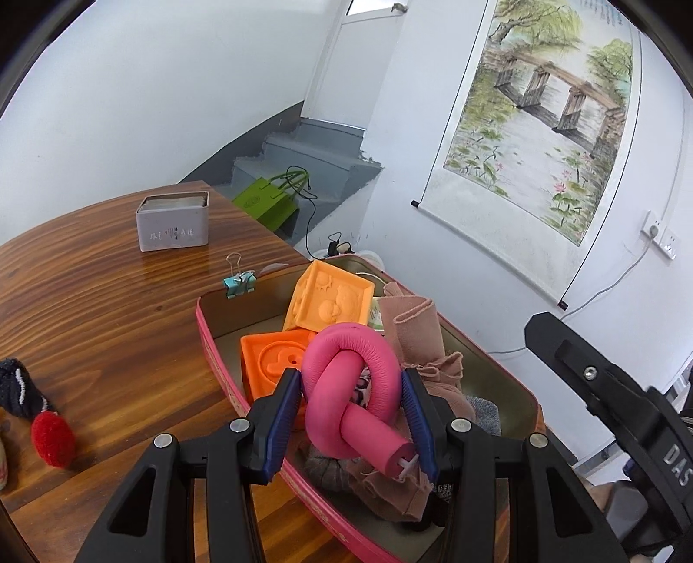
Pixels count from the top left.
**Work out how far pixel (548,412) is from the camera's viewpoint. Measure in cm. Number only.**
78.3

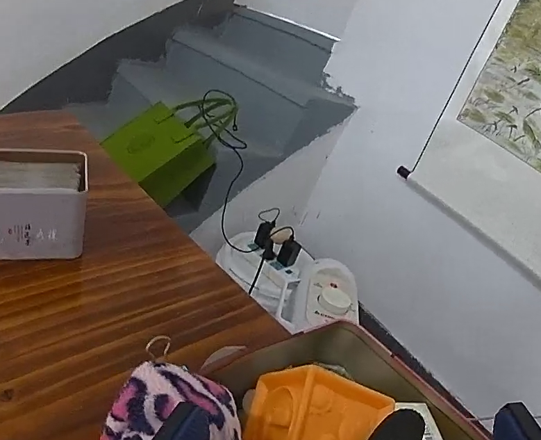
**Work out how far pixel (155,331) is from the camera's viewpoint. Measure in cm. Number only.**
28.7

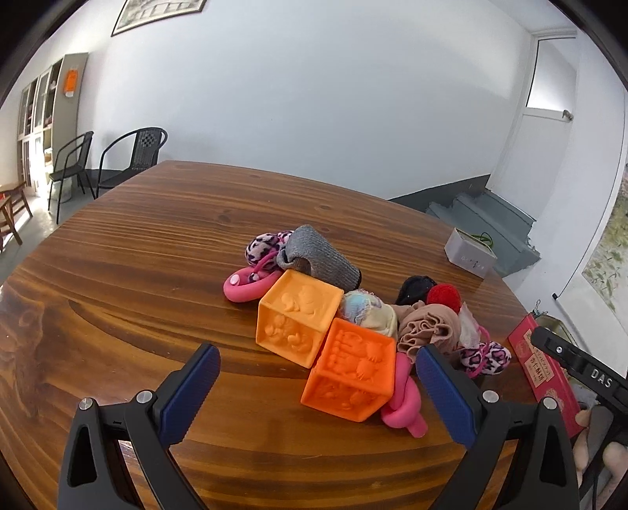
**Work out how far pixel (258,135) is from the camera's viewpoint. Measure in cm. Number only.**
156.1

